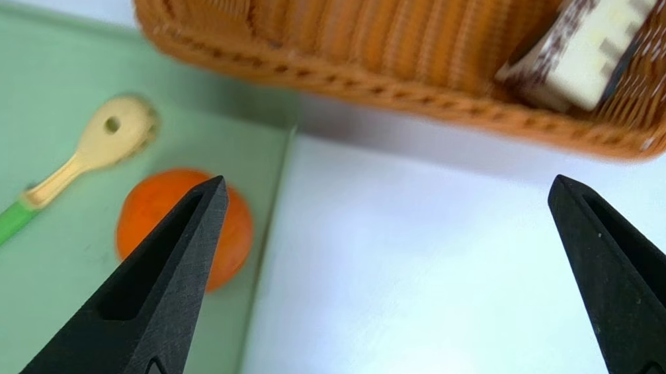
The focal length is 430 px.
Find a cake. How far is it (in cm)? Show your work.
Position in the image: (584, 47)
Endpoints: (561, 5), (626, 67)
Size in the image = √((626 - 561)² + (67 - 5)²) = 90 px
Real size ≈ 4.9 cm
Distance from the camera = focal length · real size / size in the image = 430 · 4.9 / 90 = 23.4 cm
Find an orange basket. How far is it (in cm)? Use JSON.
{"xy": [426, 100], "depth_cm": 21.5}
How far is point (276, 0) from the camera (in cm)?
28.9
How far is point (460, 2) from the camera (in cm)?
29.7
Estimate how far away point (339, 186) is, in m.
0.303
